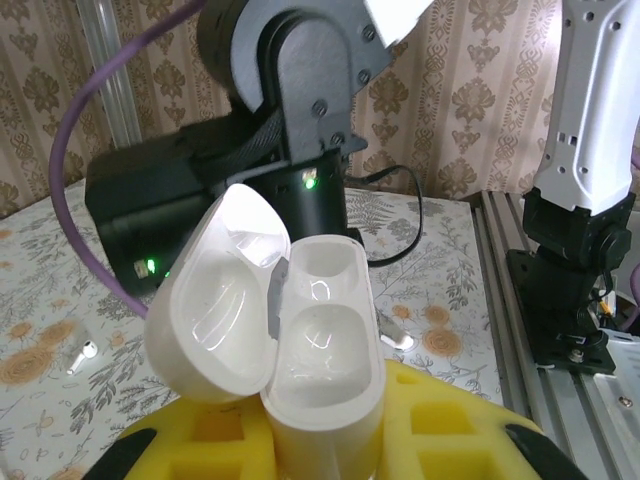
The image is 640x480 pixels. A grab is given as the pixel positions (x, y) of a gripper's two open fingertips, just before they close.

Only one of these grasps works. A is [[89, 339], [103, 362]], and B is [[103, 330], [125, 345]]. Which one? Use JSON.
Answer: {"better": "A", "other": "misses"}

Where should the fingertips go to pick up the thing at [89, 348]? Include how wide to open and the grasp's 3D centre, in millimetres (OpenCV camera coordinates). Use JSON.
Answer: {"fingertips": [[78, 349], [95, 363]], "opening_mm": 29, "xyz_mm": [-225, 110, 367]}

